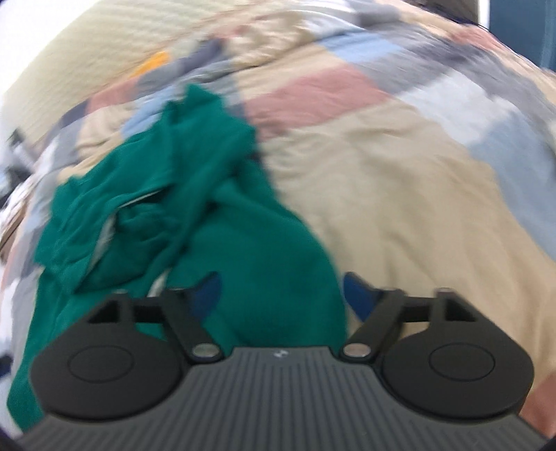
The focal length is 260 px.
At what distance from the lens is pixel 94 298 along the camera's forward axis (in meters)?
0.265

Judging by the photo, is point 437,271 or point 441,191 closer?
point 437,271

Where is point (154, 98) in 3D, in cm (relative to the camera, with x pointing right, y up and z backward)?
(-34.2, 31.8, -58.1)

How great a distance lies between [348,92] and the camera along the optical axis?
409 mm

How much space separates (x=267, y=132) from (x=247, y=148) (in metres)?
0.093

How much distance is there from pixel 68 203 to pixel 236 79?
489 mm

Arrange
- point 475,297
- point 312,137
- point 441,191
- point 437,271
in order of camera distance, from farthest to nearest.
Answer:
point 312,137, point 441,191, point 437,271, point 475,297

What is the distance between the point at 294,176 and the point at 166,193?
164mm

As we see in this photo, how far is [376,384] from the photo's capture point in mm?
44

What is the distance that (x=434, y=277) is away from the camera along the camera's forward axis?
17.2 cm

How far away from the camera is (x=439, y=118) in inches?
11.67

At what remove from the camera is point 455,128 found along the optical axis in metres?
0.275

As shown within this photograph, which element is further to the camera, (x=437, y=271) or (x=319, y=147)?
(x=319, y=147)

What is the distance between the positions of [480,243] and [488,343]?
0.167 metres

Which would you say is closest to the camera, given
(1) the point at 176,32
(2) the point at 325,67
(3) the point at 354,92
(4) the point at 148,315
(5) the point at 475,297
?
(4) the point at 148,315

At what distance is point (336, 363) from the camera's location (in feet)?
0.172

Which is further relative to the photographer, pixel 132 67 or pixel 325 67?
pixel 132 67

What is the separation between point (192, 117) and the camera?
1.232 ft

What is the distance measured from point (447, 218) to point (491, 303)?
3.42 inches

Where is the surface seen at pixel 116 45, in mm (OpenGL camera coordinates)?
(-667, 690, -706)

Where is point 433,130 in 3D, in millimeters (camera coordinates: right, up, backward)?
(196, 113, -283)

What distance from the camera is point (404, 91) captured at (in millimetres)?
367

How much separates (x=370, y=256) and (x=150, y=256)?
23.4 cm
